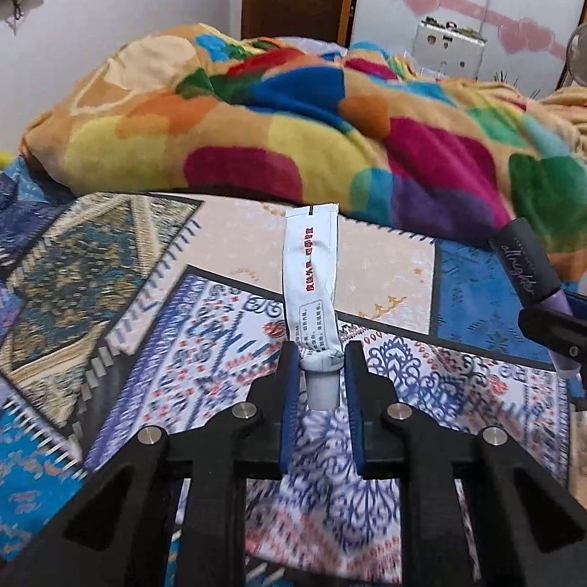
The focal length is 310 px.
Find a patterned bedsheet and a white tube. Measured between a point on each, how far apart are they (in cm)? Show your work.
Patterned bedsheet: at (72, 325), depth ≈ 18.6 cm
White tube: at (310, 242), depth ≈ 15.0 cm
Difference in the image plane ≈ 20.1 cm
Depth difference = 18.6 - 15.0 = 3.6 cm
Total distance = sqrt(difference in the image plane^2 + depth difference^2) = sqrt(20.1^2 + 3.6^2) = 20.4 cm
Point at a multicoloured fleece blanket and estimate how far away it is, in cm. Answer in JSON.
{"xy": [191, 107], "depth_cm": 32.7}
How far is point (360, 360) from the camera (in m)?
0.103
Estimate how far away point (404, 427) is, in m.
0.069
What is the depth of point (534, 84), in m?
1.420
